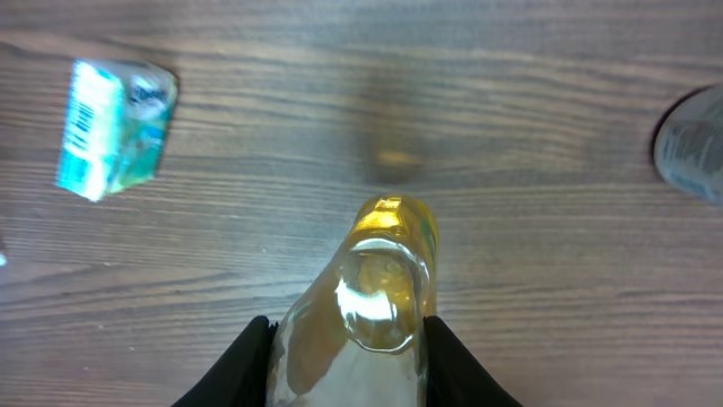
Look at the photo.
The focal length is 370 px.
Input: Depth reading at the small teal packet, in centimetres? Round it.
Output: 18 cm
Input: I need the length of the small teal packet. Answer in centimetres. Round it.
Output: 7 cm
